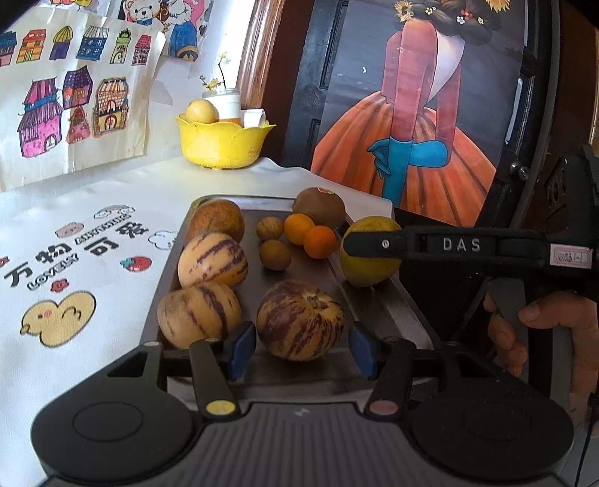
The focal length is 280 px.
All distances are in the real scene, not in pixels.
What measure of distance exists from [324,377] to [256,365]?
1.67 inches

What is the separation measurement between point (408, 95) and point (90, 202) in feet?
2.73

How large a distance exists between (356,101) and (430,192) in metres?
0.37

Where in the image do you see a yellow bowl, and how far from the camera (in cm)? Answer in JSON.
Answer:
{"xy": [225, 144], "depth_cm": 46.6}

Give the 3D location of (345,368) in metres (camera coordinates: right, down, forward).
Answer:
(0.028, 0.072, 0.169)

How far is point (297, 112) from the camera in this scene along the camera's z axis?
774 mm

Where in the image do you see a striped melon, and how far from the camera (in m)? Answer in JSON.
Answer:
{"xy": [300, 318], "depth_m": 0.131}

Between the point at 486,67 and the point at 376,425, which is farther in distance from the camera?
the point at 486,67

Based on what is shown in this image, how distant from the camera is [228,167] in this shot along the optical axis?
512mm

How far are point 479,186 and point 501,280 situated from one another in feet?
2.62

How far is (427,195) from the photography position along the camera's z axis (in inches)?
32.17

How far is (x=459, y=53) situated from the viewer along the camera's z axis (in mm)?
567

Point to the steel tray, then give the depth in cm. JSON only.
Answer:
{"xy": [377, 304], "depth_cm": 23.4}

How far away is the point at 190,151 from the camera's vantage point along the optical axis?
48.1 centimetres

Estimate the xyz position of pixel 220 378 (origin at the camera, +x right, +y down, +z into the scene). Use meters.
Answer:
(-0.023, 0.035, 0.073)

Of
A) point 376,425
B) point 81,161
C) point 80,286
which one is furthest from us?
point 81,161

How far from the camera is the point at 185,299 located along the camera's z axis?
0.457ft

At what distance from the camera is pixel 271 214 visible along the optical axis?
1.194ft

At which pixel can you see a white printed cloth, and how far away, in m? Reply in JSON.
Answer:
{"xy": [94, 240], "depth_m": 0.234}

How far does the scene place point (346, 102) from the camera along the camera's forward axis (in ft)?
2.40

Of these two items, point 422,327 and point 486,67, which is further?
point 486,67
